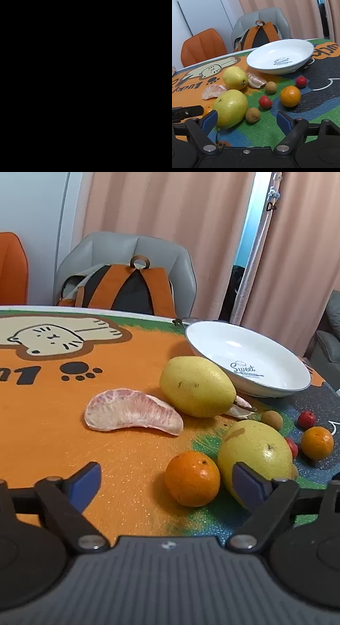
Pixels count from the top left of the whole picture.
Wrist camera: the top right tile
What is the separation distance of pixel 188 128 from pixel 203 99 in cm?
28.2

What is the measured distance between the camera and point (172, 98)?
1.368ft

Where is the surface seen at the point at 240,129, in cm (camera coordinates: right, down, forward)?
(-2.8, 8.5, 21.9)

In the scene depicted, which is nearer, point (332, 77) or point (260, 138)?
point (260, 138)

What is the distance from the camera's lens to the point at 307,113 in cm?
20.4

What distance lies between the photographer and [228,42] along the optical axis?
1.192m

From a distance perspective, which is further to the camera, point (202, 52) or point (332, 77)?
point (202, 52)

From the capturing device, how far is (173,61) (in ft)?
3.223

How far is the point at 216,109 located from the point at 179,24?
1306mm

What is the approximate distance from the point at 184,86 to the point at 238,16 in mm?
1014

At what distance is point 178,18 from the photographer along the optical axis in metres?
1.021

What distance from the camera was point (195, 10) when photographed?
1.024 meters

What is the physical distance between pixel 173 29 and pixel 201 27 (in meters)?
0.309

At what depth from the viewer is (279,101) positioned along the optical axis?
9.87 inches

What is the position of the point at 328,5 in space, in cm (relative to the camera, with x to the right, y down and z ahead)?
(90.2, -92.9, 109.0)

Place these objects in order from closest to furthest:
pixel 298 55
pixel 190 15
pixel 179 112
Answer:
pixel 179 112, pixel 298 55, pixel 190 15

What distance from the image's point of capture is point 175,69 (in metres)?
0.720
